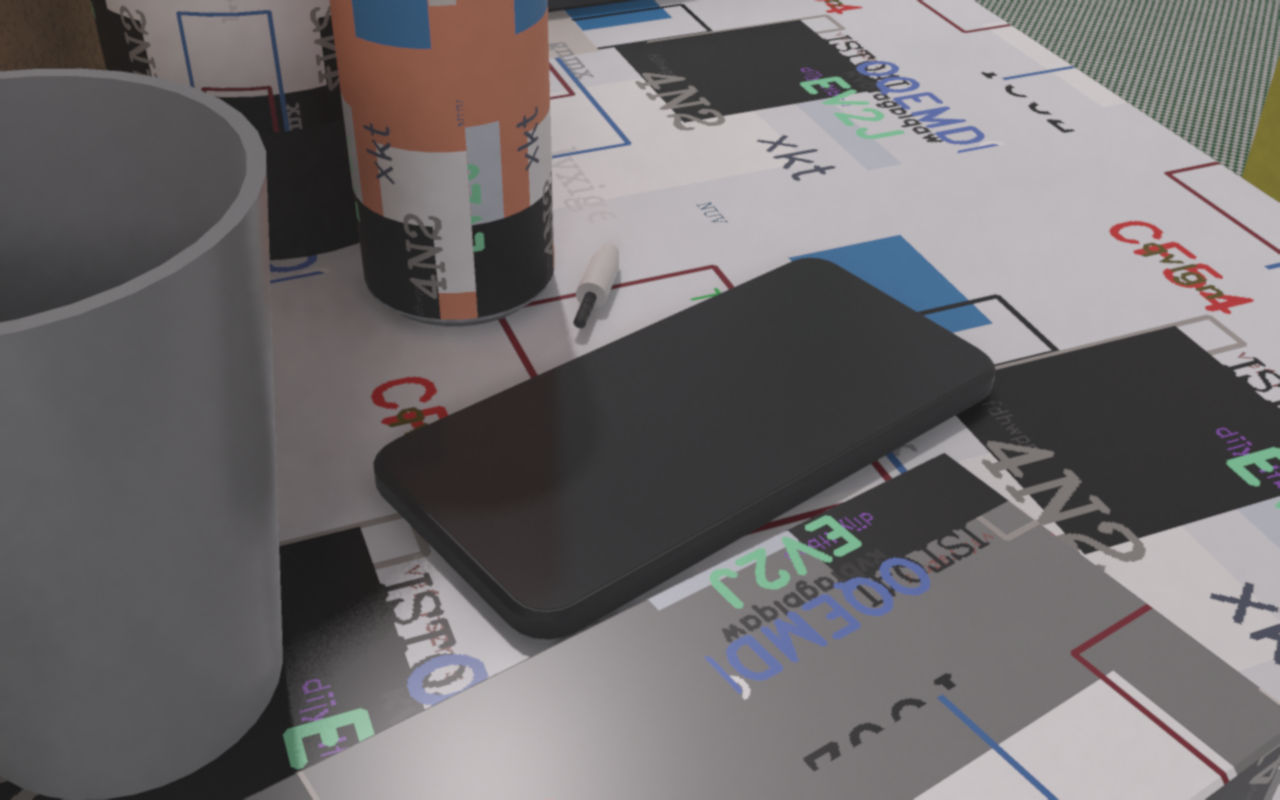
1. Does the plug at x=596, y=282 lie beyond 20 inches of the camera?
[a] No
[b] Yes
a
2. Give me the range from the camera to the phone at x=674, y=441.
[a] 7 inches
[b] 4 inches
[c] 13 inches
c
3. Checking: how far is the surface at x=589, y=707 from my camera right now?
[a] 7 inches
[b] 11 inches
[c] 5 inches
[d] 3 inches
a
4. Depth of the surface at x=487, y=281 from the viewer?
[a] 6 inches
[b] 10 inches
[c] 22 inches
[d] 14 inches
d
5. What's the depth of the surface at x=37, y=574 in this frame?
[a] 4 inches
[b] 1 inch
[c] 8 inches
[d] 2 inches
c
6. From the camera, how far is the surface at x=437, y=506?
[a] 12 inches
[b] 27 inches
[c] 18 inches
a
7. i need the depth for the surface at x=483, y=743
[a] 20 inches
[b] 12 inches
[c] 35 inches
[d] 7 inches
d
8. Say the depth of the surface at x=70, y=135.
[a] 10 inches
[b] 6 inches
a
